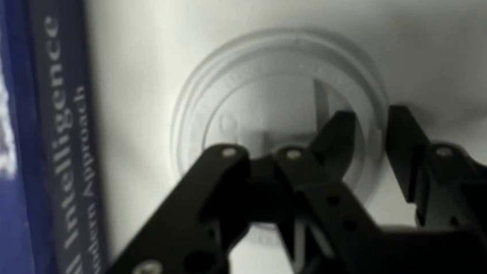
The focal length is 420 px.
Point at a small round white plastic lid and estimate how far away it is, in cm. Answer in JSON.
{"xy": [266, 90], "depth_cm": 15.7}
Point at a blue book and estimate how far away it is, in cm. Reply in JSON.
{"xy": [12, 227], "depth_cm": 12.3}
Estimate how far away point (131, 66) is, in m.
0.16
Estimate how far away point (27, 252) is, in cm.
12.4
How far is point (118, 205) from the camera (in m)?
0.17
